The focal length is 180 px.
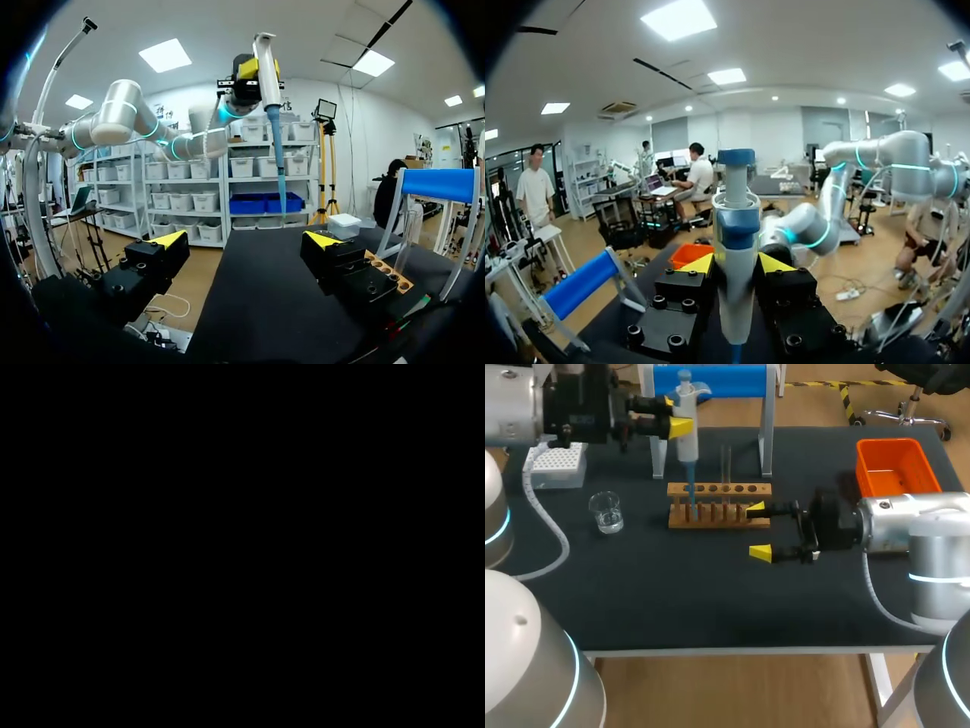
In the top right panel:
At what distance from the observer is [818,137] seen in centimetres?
477.0

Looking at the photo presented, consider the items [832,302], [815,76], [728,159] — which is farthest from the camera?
[815,76]

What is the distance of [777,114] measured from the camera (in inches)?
194.33

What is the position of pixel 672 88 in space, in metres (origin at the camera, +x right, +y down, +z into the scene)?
(-1.164, -1.939, 3.143)

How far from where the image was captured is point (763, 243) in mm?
416

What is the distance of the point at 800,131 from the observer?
191.68 inches

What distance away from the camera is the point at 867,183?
1969mm

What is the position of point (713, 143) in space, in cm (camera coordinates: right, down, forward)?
(-47.4, -126.9, 563.8)

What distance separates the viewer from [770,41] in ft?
5.438

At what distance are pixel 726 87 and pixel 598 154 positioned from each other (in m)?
3.938

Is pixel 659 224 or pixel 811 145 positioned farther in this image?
pixel 811 145

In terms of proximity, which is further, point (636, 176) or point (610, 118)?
point (610, 118)

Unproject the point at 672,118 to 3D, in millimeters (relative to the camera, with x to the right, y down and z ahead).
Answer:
(-1955, -2231, 5649)

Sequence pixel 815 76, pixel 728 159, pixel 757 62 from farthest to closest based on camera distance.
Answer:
pixel 815 76
pixel 757 62
pixel 728 159

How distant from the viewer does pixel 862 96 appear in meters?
2.831

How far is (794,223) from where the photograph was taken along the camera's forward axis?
45.7 centimetres

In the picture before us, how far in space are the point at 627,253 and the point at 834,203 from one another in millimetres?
2576

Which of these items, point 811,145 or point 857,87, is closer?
point 857,87

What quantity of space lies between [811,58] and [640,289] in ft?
10.367

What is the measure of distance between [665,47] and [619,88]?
1.486m

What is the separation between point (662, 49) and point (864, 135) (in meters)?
5.834

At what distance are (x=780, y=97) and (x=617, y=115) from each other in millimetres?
4462

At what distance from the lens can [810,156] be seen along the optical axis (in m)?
4.723
